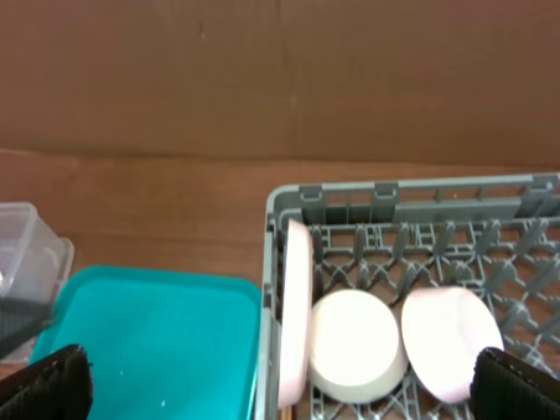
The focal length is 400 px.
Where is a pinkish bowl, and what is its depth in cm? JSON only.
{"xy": [451, 341], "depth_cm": 38.4}
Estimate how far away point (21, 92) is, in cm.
65.1
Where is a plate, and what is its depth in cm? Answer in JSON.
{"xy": [296, 309], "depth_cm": 32.8}
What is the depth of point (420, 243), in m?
0.554
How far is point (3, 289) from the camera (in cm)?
48.5
